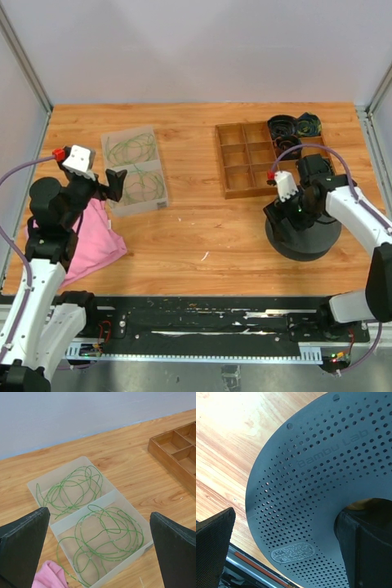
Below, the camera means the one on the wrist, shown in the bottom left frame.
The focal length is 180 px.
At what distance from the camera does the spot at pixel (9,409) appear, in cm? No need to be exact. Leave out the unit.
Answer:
49
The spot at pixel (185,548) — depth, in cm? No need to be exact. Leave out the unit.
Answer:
9
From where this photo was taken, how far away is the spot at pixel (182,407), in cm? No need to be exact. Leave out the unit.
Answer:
69
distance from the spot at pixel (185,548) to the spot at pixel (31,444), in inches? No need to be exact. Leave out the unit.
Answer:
23
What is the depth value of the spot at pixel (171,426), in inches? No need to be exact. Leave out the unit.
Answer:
25
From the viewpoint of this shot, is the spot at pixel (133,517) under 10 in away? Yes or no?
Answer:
No.
